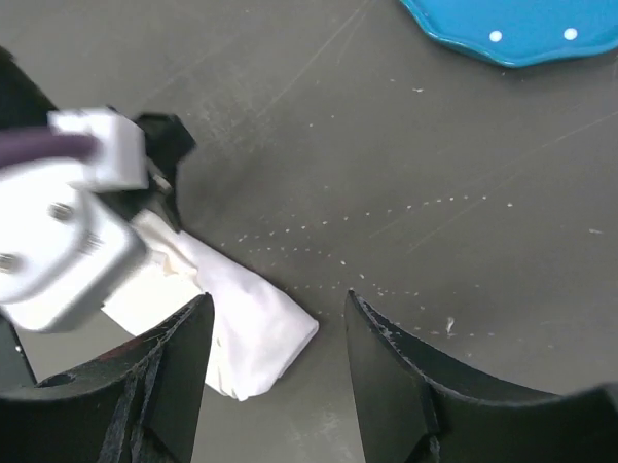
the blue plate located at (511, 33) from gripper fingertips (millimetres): 240
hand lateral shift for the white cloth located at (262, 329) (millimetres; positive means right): -15
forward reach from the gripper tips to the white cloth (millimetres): 60
